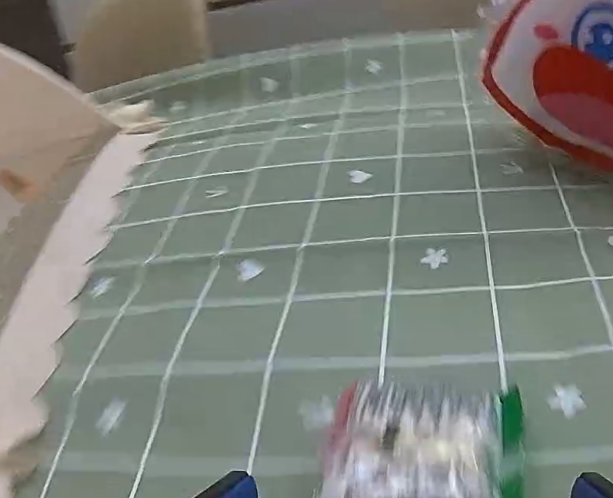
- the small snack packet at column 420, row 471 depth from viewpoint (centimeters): 17
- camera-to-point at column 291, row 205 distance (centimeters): 36
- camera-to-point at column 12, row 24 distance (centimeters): 133
